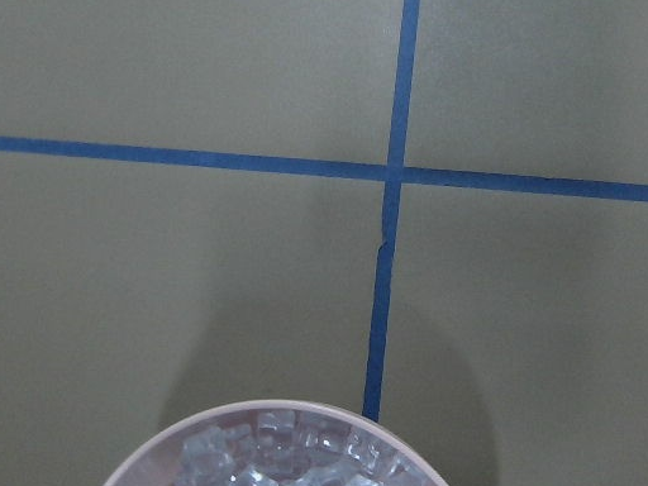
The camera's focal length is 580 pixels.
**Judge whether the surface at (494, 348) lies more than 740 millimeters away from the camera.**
no

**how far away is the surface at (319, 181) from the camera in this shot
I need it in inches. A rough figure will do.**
About 14 inches.

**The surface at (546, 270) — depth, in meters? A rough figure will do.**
It's roughly 0.34 meters from the lens.

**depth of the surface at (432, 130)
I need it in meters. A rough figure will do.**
Somewhere near 0.36 meters.

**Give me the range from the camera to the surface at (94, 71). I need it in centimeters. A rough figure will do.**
The surface at (94, 71) sits about 40 centimeters away.

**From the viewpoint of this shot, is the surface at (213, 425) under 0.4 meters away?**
yes

